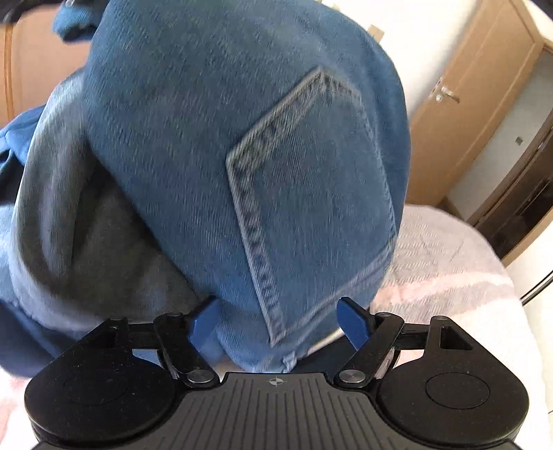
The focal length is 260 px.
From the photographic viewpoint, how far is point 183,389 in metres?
0.06

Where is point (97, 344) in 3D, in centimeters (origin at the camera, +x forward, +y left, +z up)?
(6.8, 6.4, -3.6)

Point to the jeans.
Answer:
[242,156]

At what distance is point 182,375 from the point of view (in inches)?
2.40

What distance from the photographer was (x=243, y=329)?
0.15 meters

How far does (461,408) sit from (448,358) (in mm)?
22

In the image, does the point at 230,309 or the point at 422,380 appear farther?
the point at 230,309

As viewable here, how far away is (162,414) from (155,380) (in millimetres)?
13

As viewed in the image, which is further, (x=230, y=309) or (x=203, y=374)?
(x=230, y=309)

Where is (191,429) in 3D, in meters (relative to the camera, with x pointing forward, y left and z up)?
(0.041, 0.019, -0.039)

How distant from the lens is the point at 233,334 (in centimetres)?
15.1

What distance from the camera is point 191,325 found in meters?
0.10

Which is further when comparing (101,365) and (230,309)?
(230,309)

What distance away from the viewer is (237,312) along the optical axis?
14.2cm

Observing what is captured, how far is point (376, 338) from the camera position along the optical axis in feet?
0.27

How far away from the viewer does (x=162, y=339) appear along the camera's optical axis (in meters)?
0.08

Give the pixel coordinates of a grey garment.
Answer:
(69, 215)
